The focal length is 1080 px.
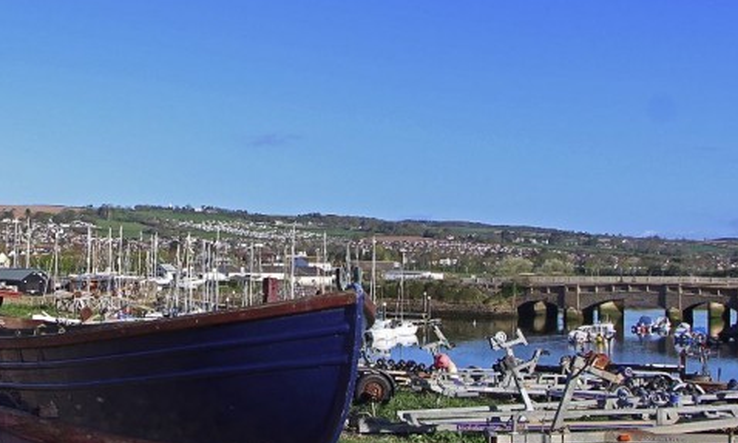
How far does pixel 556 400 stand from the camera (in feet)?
76.0

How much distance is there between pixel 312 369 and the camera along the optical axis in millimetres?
11052

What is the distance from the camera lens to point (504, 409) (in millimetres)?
19867

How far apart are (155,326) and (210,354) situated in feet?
2.48

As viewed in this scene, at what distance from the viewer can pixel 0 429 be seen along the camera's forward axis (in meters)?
14.3

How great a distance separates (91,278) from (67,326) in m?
60.8

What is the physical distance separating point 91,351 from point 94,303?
4782cm

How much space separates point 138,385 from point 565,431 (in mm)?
7340

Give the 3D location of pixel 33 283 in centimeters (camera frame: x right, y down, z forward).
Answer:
(-2443, 448, 7751)

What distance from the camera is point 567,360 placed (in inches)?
1038

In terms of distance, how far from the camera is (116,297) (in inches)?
2443

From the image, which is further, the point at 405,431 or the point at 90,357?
the point at 405,431

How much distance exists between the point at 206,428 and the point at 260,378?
90cm

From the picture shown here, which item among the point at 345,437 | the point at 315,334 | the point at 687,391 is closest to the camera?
the point at 315,334

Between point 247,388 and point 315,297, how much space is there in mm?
1245

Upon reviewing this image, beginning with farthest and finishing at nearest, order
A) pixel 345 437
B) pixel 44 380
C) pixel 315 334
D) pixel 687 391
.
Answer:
1. pixel 687 391
2. pixel 345 437
3. pixel 44 380
4. pixel 315 334

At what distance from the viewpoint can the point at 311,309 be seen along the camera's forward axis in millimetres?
11025

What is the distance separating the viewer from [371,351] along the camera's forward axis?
4545cm

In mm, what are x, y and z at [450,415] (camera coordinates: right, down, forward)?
(1466, 3530, 19644)

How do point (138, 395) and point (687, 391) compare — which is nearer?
point (138, 395)

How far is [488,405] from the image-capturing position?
23.3 m

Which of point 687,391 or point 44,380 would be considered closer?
point 44,380

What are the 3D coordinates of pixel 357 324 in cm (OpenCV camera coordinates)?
(-12, 106, 1103)
